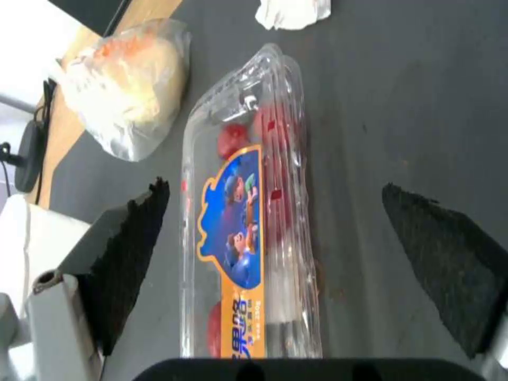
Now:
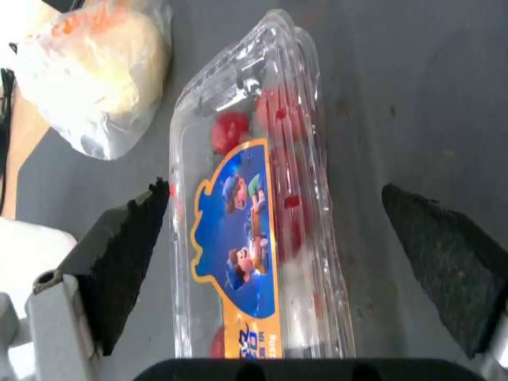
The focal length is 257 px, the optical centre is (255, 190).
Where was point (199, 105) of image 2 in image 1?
[209, 116]
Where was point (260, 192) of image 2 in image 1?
[254, 188]
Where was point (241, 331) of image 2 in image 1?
[234, 300]
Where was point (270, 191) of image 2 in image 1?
[261, 187]
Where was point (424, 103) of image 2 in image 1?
[388, 121]
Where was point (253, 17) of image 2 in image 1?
[257, 45]
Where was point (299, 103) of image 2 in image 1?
[285, 117]
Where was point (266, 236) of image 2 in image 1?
[257, 223]
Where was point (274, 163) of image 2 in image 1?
[265, 165]
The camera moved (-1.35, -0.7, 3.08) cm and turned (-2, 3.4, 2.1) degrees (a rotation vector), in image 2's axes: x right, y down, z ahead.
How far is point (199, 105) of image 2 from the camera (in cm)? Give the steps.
In image 1: (209, 116)
Lens distortion: small, but non-square pixels can throw off triangulation
Depth by eye ≈ 16.2 cm
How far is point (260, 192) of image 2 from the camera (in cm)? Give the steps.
In image 1: (254, 188)
Lens distortion: small
With the camera's turn undone = (254, 188) rotated by (2, -3.4, -2.1) degrees = (238, 179)
Parallax in x = 238 − 260 = -22 px
Pixels from centre = 238 − 255 = -17 px
Depth = (focal length × move right − pixels from centre × move ahead) / parallax = (257 × (-1.35) − (-17) × 3.08) / (-22) = (-346.95 − (-52.36)) / (-22) = -294.59 / (-22) = 13.4 cm
